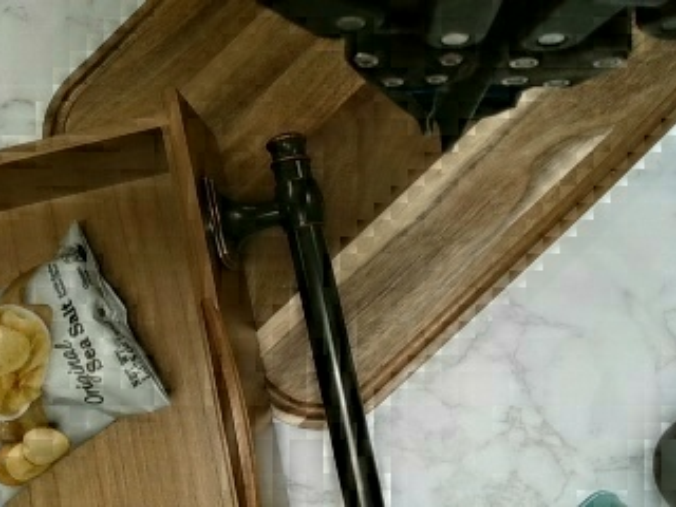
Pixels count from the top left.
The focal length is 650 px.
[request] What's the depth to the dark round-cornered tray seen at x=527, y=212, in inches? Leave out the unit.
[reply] 17.1
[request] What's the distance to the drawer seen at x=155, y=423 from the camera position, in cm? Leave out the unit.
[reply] 41.4
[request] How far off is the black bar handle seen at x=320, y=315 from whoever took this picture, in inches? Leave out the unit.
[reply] 14.3
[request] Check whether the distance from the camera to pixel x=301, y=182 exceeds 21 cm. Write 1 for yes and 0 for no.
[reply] 1
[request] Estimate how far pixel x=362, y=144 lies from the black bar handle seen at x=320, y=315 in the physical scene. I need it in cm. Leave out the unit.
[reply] 13.8
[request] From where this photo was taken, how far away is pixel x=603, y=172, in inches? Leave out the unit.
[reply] 17.2
